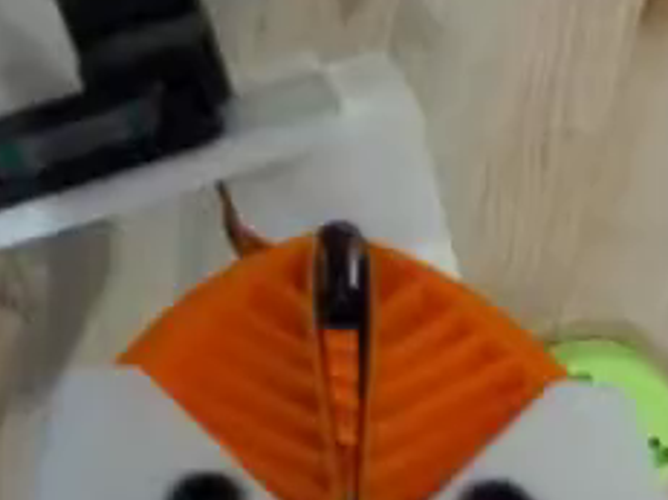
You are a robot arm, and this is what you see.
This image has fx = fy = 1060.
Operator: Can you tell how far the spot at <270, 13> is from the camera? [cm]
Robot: 37.2 cm
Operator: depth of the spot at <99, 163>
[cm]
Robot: 18.4 cm
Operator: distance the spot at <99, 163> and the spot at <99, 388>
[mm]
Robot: 45 mm
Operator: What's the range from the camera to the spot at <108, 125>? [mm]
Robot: 180 mm
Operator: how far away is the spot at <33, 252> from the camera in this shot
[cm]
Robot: 39.8 cm
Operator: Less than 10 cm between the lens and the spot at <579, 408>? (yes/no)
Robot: no
